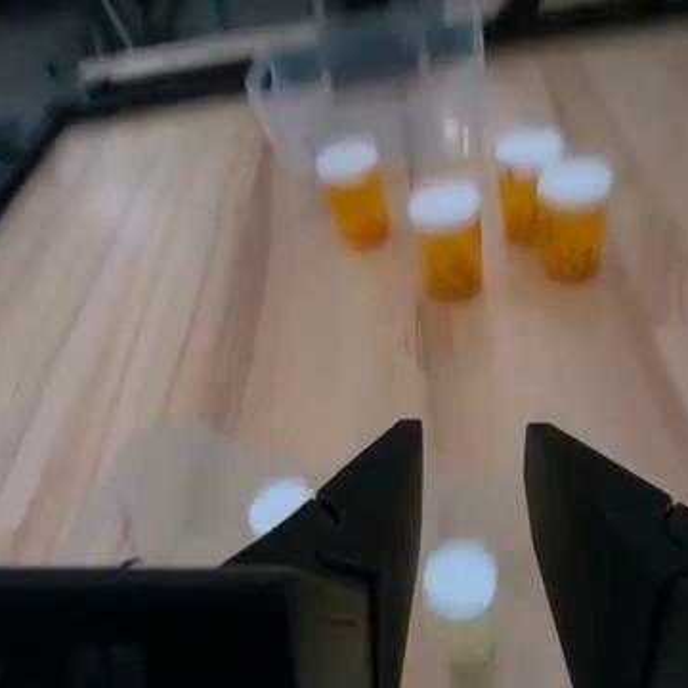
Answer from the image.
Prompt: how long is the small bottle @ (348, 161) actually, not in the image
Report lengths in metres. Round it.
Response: 0.08 metres

